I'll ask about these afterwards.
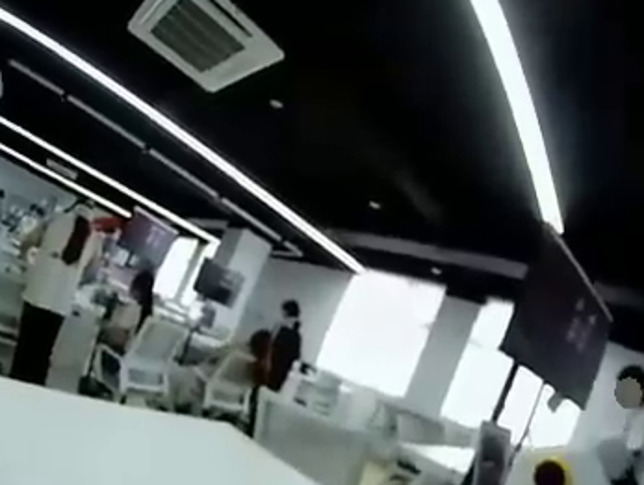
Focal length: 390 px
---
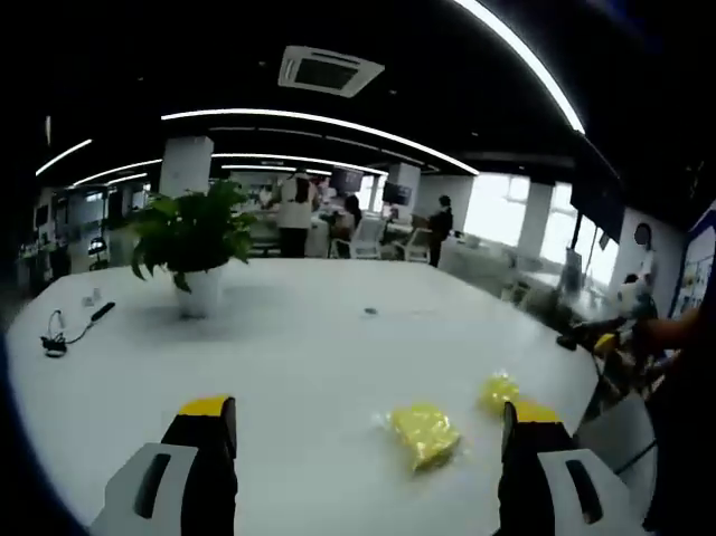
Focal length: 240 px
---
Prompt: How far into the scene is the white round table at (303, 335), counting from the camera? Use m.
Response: 0.51

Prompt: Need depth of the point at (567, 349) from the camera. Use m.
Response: 0.60

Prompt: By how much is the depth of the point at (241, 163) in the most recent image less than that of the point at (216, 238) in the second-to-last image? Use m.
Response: 1.95

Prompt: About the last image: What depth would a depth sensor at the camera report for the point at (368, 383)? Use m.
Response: 0.40

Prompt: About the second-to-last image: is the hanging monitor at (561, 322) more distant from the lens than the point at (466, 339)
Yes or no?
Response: no

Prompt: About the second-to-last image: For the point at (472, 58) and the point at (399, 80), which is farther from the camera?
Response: point at (399, 80)

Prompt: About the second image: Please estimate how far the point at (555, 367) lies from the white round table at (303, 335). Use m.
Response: 0.68

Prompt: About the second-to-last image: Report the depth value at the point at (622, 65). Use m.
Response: 1.46

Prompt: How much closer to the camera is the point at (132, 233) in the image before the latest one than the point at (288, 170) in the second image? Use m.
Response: 2.79

